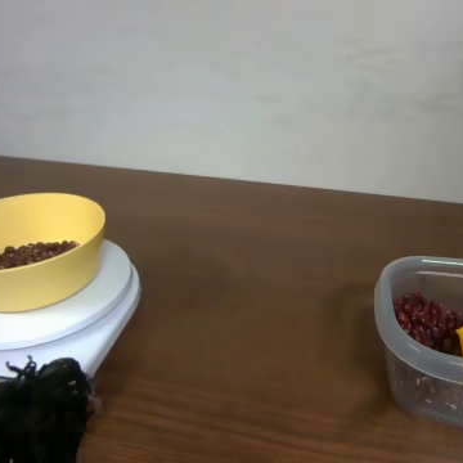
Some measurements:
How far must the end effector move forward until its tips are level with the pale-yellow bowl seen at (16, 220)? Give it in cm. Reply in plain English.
Moving straight along its axis, the tool tip reaches the level of the pale-yellow bowl seen at (16, 220) after 26.1 centimetres.

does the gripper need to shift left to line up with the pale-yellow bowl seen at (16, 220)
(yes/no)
Yes.

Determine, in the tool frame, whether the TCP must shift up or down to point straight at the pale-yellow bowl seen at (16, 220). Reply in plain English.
To aim directly at the pale-yellow bowl seen at (16, 220), the end effector must shift, in its own frame, down.

